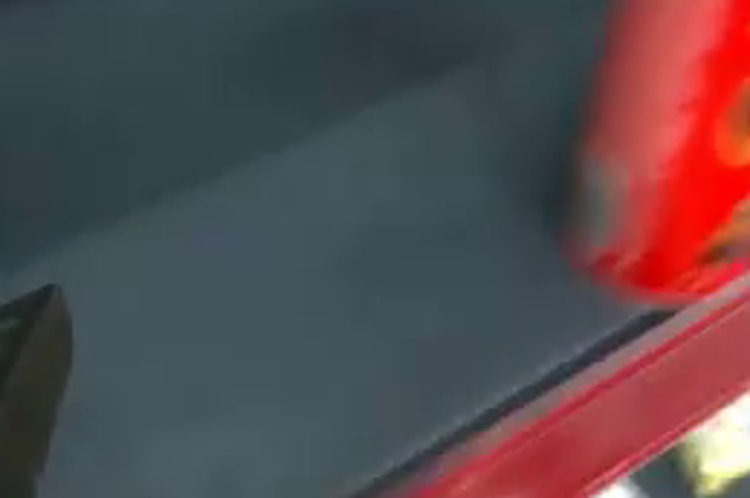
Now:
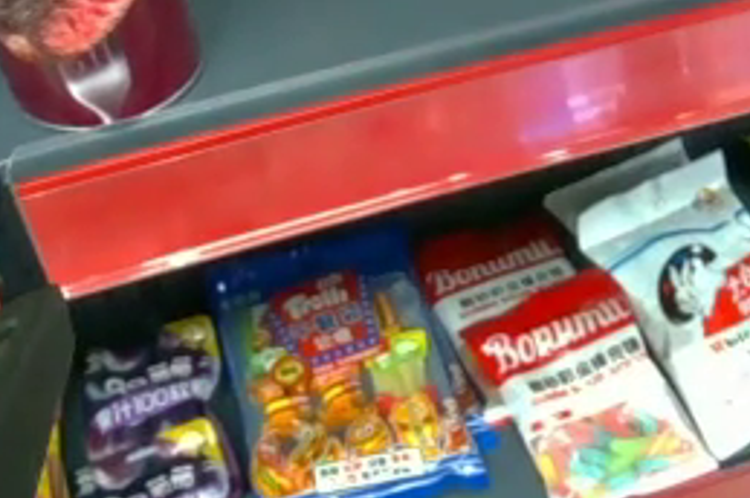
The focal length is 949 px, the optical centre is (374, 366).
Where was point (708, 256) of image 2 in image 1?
hidden
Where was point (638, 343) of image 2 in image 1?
out of view
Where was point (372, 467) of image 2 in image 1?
out of view
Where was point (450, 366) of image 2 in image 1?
out of view
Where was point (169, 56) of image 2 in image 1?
out of view
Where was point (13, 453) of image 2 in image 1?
on the gripper
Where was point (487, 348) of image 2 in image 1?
out of view
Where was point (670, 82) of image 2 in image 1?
out of view
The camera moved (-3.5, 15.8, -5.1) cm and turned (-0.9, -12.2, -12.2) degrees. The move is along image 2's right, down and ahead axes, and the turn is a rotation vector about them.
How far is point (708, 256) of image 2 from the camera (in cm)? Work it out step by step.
Match in image 1: hidden, so can't triangulate
Estimated depth ≈ 72.5 cm
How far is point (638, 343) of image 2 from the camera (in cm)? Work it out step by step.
Match in image 1: out of view, so can't triangulate
Estimated depth ≈ 69.0 cm
